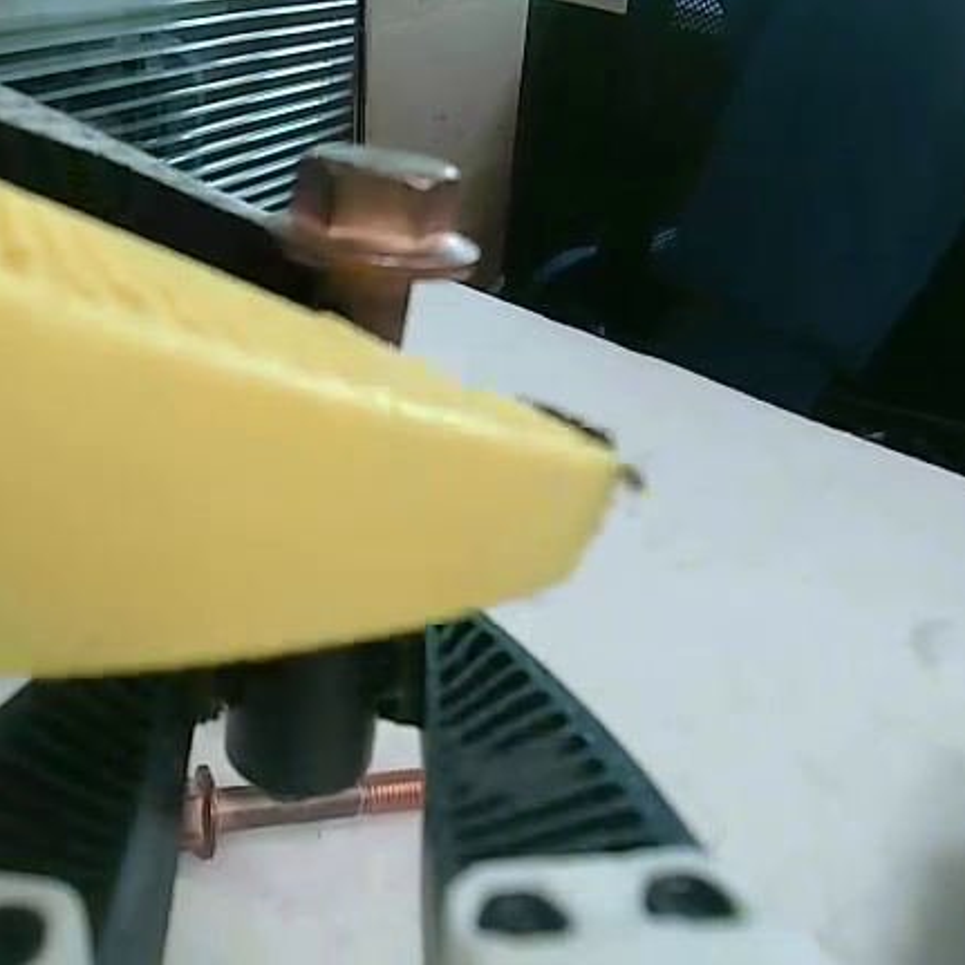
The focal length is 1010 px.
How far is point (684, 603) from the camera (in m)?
0.324
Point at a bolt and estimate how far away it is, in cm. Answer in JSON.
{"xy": [370, 220], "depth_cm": 8.7}
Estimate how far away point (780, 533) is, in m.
0.362
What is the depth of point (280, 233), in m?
0.097
